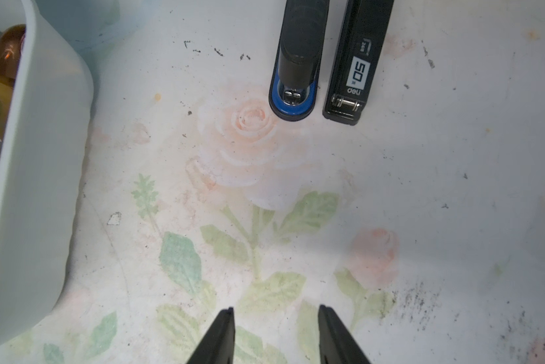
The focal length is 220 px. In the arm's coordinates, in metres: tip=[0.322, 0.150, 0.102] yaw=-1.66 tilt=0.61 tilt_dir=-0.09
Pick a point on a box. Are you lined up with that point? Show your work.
Box: pixel (20, 191)
Spot straight below the gripper: (269, 271)
Error right in the image ~ -0.152 m
Error up in the image ~ 0.053 m
Image right, in the arm's axes = (cos(yaw), sin(yaw)) = (cos(-1.66), sin(-1.66)) = (-0.089, -0.996)
Image up, in the arm's axes = (-sin(yaw), cos(yaw)) = (0.996, -0.089)
Move = error right * image right + error up * image up = -0.152 * (-0.089, -0.996) + 0.053 * (0.996, -0.089) = (0.066, 0.147) m
Target = tip + move = (0.322, 0.150) + (0.066, 0.147) = (0.388, 0.297) m
Distance to move = sqrt(0.066**2 + 0.147**2) = 0.161 m
Lined up (within 0.02 m)? 0.161 >= 0.02, so no
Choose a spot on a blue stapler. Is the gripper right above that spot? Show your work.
Blue stapler: pixel (297, 72)
Spot straight below the gripper: (269, 271)
Error right in the image ~ 0.017 m
Error up in the image ~ 0.131 m
Image right, in the arm's axes = (cos(yaw), sin(yaw)) = (cos(-1.66), sin(-1.66)) = (-0.089, -0.996)
Image up, in the arm's axes = (-sin(yaw), cos(yaw)) = (0.996, -0.089)
Move = error right * image right + error up * image up = 0.017 * (-0.089, -0.996) + 0.131 * (0.996, -0.089) = (0.129, -0.029) m
Target = tip + move = (0.322, 0.150) + (0.129, -0.029) = (0.451, 0.121) m
Distance to move = sqrt(0.129**2 + (-0.029)**2) = 0.132 m
Lined up (within 0.02 m)? 0.132 >= 0.02, so no
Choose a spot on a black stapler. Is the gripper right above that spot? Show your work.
Black stapler: pixel (355, 64)
Spot straight below the gripper: (269, 271)
Error right in the image ~ 0.063 m
Error up in the image ~ 0.147 m
Image right, in the arm's axes = (cos(yaw), sin(yaw)) = (cos(-1.66), sin(-1.66)) = (-0.089, -0.996)
Image up, in the arm's axes = (-sin(yaw), cos(yaw)) = (0.996, -0.089)
Move = error right * image right + error up * image up = 0.063 * (-0.089, -0.996) + 0.147 * (0.996, -0.089) = (0.141, -0.076) m
Target = tip + move = (0.322, 0.150) + (0.141, -0.076) = (0.463, 0.074) m
Distance to move = sqrt(0.141**2 + (-0.076)**2) = 0.160 m
Lined up (within 0.02 m)? 0.160 >= 0.02, so no
